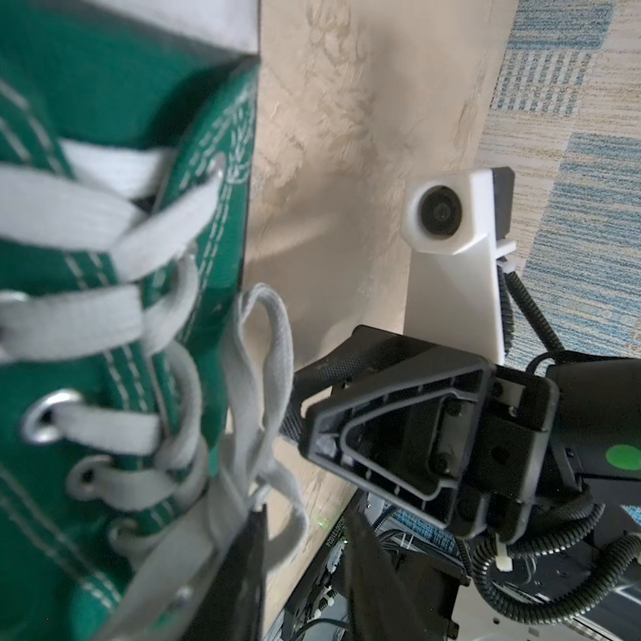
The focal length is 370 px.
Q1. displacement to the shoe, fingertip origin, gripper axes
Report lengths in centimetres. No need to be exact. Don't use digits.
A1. Three centimetres left / nine centimetres up / two centimetres back.

